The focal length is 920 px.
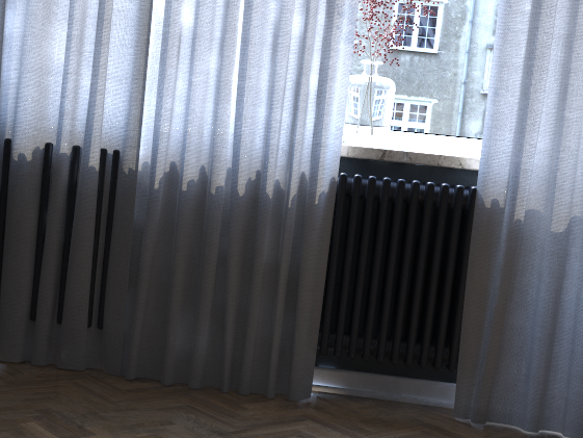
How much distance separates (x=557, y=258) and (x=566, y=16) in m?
0.74

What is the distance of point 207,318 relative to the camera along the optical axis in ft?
9.66

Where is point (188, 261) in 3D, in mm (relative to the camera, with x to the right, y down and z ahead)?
(-334, 138, 2968)

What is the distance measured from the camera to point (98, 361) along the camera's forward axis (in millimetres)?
3053

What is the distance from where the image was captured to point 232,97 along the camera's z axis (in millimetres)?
2947

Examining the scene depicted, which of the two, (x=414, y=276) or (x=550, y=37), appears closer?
(x=550, y=37)

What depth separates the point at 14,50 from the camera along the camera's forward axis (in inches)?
118

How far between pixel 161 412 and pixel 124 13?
1.28 meters

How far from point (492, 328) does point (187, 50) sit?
4.26 ft

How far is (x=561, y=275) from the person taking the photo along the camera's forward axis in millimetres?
2915

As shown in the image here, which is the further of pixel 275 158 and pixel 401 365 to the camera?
pixel 401 365

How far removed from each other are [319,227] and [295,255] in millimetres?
130

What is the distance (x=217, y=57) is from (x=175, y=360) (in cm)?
98

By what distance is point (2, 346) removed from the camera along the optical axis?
3.01 metres

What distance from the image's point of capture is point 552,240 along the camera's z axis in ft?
9.47

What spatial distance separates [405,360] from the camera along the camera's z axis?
3.00 meters

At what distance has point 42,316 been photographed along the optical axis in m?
3.00

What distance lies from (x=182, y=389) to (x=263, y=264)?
1.58 feet

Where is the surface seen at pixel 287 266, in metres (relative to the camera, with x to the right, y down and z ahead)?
(-0.01, 0.15, 2.93)

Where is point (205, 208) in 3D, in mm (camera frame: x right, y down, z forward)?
(-279, -33, 2966)
